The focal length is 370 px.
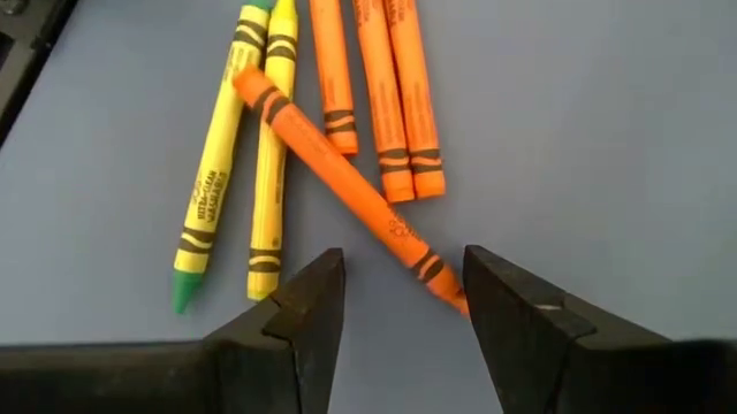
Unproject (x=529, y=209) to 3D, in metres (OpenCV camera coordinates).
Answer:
(0.048, 0.001, 0.111)

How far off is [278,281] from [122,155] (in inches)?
2.35

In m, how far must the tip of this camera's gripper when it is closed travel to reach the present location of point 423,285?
0.008

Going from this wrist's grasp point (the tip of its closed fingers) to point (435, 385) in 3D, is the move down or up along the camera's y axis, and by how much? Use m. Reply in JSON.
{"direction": "down", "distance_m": 0.034}

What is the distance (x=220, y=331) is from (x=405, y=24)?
0.310ft

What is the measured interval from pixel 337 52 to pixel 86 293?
0.337ft

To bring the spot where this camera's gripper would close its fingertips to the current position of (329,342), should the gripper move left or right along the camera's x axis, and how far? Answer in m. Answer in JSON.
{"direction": "left", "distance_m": 0.019}

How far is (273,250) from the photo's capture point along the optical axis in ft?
0.34

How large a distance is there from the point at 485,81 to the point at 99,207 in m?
0.12

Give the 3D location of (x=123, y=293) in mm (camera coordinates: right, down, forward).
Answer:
(-72, 26, 110)

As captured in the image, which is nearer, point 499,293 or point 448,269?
point 499,293

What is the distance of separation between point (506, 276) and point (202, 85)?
0.10 m

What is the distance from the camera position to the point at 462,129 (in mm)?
111

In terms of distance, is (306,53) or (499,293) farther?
(306,53)

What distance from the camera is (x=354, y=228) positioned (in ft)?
0.36

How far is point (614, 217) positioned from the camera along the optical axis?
0.11 metres

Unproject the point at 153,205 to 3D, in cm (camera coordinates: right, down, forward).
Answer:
(-6.3, 0.0, 11.0)

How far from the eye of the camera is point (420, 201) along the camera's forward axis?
0.363 ft

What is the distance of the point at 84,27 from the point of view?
0.365 ft

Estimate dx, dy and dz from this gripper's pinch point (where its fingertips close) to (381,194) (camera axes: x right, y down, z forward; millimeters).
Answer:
(-6, -22, 2)

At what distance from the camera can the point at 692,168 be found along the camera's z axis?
0.11 meters

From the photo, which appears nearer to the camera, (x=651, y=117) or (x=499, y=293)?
(x=499, y=293)

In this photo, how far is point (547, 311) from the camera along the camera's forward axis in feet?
0.22

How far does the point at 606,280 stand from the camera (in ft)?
0.36
